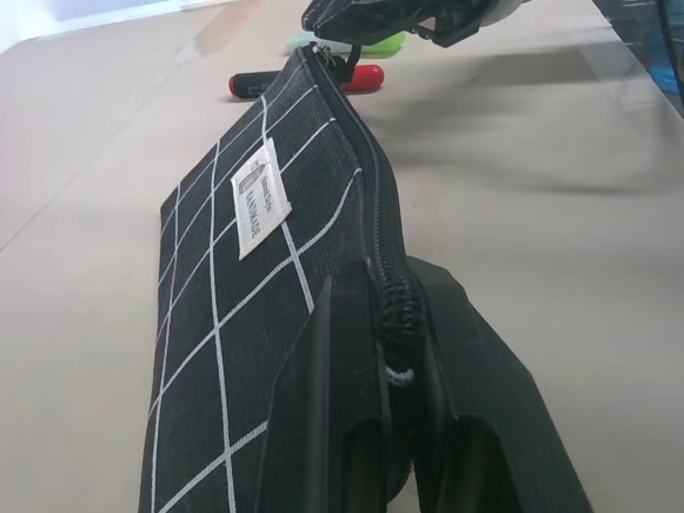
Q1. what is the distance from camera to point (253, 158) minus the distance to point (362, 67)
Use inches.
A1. around -5.1 inches

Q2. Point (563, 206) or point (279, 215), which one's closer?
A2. point (279, 215)

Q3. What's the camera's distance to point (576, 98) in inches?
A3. around 10.9 inches

